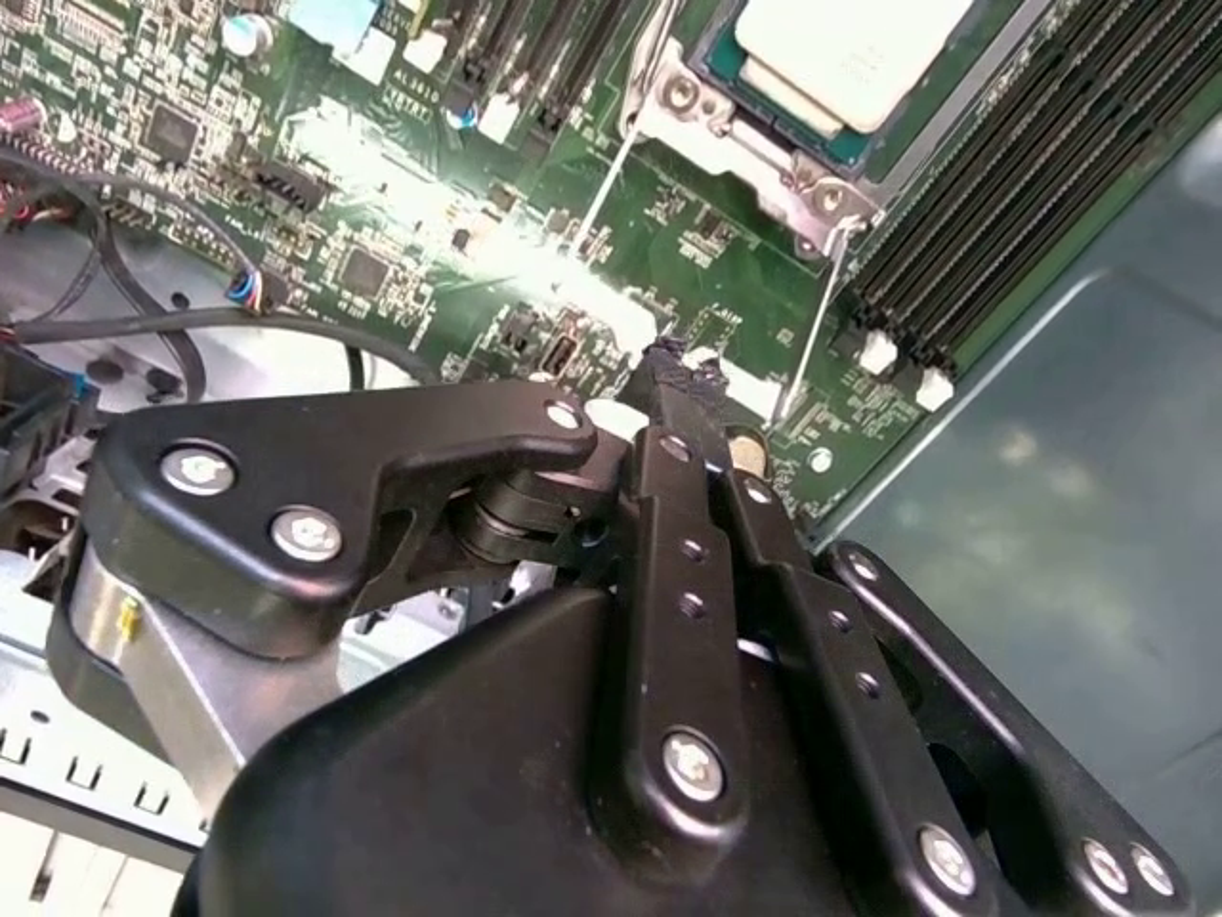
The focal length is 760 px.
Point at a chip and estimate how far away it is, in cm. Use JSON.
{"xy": [172, 134], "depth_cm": 19.7}
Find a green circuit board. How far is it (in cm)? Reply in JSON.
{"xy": [443, 228], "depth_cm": 20.7}
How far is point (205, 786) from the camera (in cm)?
6.6
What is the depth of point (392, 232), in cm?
20.8
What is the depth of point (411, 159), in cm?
19.8
